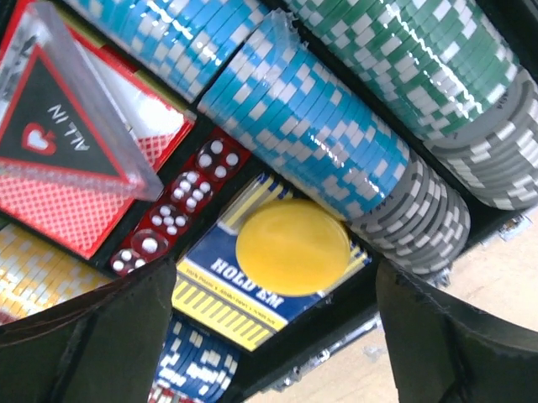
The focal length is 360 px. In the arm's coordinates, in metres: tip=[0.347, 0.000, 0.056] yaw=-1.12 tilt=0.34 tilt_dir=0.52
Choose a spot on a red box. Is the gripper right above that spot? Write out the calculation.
Red box: pixel (60, 206)
Where the gripper would land: (277, 253)
Gap right in the image ≈ -0.093 m
Gap up in the image ≈ 0.016 m
Image right, in the arm's axes = (cos(yaw), sin(yaw)) = (cos(-1.12), sin(-1.12)) = (0.436, -0.900)
Image up, in the arm's axes = (-sin(yaw), cos(yaw)) = (0.900, 0.436)
Move = gap right · image right + gap up · image up = -0.093 · (0.436, -0.900) + 0.016 · (0.900, 0.436) = (-0.026, 0.091) m
New position = tip + move = (0.347, 0.000) + (-0.026, 0.091) = (0.321, 0.091) m
Length of the move = √((-0.026)² + 0.091²) = 0.095 m
Lined up (within 0.02 m)? 0.095 ≥ 0.02, so no
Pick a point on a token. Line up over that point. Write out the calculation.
Token: pixel (47, 126)
Where the gripper would land: (277, 253)
Gap right in the image ≈ -0.079 m
Gap up in the image ≈ 0.055 m
Image right, in the arm's axes = (cos(yaw), sin(yaw)) = (cos(-1.12), sin(-1.12)) = (0.436, -0.900)
Image up, in the arm's axes = (-sin(yaw), cos(yaw)) = (0.900, 0.436)
Move = gap right · image right + gap up · image up = -0.079 · (0.436, -0.900) + 0.055 · (0.900, 0.436) = (0.015, 0.095) m
New position = tip + move = (0.347, 0.000) + (0.015, 0.095) = (0.362, 0.095) m
Length of the move = √(0.015² + 0.095²) = 0.096 m
Lined up already (within 0.02 m)? 0.096 ≥ 0.02, so no
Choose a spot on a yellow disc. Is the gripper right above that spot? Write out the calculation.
Yellow disc: pixel (293, 245)
Where the gripper would land: (277, 253)
Gap right in the image ≈ 0.008 m
Gap up in the image ≈ 0.004 m
Image right, in the arm's axes = (cos(yaw), sin(yaw)) = (cos(-1.12), sin(-1.12)) = (0.436, -0.900)
Image up, in the arm's axes = (-sin(yaw), cos(yaw)) = (0.900, 0.436)
Move = gap right · image right + gap up · image up = 0.008 · (0.436, -0.900) + 0.004 · (0.900, 0.436) = (0.007, -0.005) m
New position = tip + move = (0.347, 0.000) + (0.007, -0.005) = (0.354, -0.005) m
Length of the move = √(0.007² + (-0.005)²) = 0.009 m
Lined up (within 0.02 m)? 0.009 < 0.02, so yes
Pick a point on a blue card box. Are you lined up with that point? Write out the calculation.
Blue card box: pixel (223, 297)
Where the gripper would land: (277, 253)
Gap right in the image ≈ -0.027 m
Gap up in the image ≈ -0.036 m
Image right, in the arm's axes = (cos(yaw), sin(yaw)) = (cos(-1.12), sin(-1.12)) = (0.436, -0.900)
Image up, in the arm's axes = (-sin(yaw), cos(yaw)) = (0.900, 0.436)
Move = gap right · image right + gap up · image up = -0.027 · (0.436, -0.900) + (-0.036) · (0.900, 0.436) = (-0.044, 0.009) m
New position = tip + move = (0.347, 0.000) + (-0.044, 0.009) = (0.303, 0.009) m
Length of the move = √((-0.044)² + 0.009²) = 0.045 m
Lined up (within 0.02 m)? 0.045 ≥ 0.02, so no
